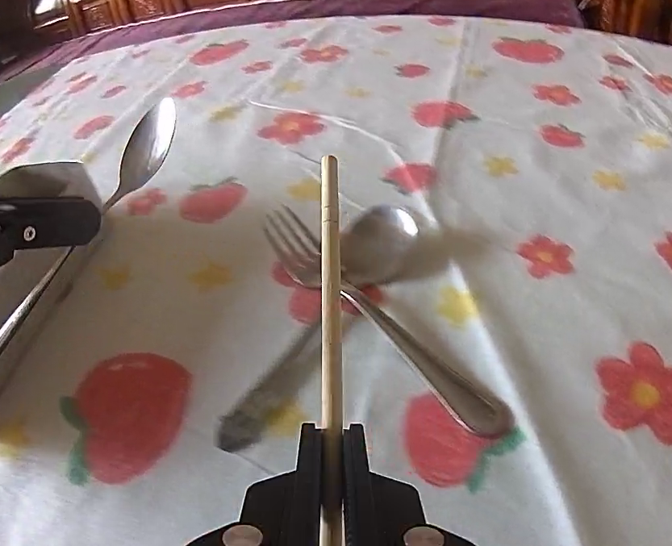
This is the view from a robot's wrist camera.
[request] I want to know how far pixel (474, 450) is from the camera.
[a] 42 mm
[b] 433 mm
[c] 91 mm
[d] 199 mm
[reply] d
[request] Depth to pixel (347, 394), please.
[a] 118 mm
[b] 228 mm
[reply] b
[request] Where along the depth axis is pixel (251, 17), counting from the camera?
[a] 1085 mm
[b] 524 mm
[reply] a
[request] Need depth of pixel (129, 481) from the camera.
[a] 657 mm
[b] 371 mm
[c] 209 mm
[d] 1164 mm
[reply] c
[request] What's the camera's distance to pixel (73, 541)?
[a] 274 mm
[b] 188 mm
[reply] b
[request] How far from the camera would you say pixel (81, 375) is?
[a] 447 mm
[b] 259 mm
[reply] b
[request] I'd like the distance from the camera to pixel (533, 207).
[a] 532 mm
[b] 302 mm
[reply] b
